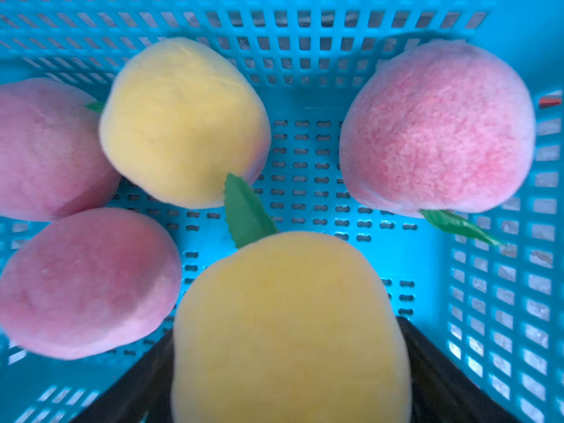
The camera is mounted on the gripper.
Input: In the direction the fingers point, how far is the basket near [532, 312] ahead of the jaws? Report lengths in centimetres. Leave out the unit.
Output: 1.1
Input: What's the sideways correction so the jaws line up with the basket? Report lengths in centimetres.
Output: right by 10.5
